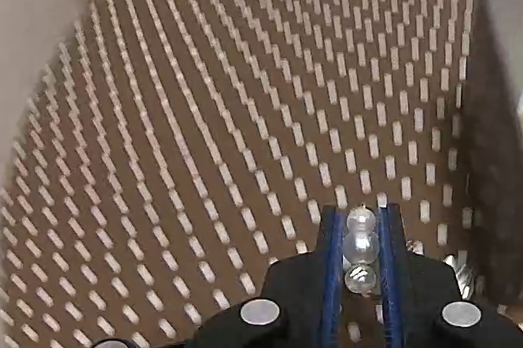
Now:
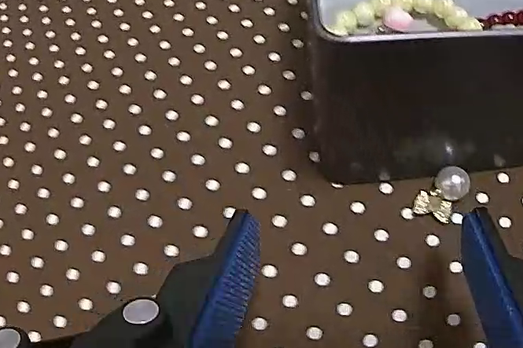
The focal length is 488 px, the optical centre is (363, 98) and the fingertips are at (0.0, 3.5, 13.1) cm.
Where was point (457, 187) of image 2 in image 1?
out of view
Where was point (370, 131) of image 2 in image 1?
out of view
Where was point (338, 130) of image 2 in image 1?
[521, 266]
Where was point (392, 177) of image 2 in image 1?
out of view
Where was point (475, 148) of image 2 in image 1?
out of view
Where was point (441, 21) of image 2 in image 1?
out of view
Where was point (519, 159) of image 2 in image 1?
out of view
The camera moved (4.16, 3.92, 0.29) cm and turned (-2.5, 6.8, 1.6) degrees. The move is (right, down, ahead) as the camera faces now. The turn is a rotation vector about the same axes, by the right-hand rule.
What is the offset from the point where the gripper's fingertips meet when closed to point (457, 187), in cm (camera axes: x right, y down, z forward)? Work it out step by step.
Match in image 1: out of view, so can't triangulate
Depth by eye ≈ 15.6 cm
Right of the camera = (x − centre x) × depth ÷ focal length = (457 − 363) × 15.6 ÷ 488 = 3.0 cm
Down from the camera = (y − centre y) × depth ÷ focal length = (187 − 98) × 15.6 ÷ 488 = 2.8 cm
Offset = (right, down, depth) − fingertips = (3.0, 2.8, 15.6) − (0.0, 3.5, 13.1) = (3.0, -0.7, 2.5) cm
Would the fingertips close on that exact spot? no
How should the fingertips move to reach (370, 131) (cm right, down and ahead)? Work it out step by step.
Match in image 1: out of view, so can't triangulate
Depth by eye ≈ 13.9 cm
Right of the camera = (x − centre x) × depth ÷ focal length = (370 − 363) × 13.9 ÷ 488 = 0.2 cm
Down from the camera = (y − centre y) × depth ÷ focal length = (131 − 98) × 13.9 ÷ 488 = 0.9 cm
Offset = (right, down, depth) − fingertips = (0.2, 0.9, 13.9) − (0.0, 3.5, 13.1) = (0.2, -2.6, 0.8) cm
Would the fingertips close on that exact spot? no
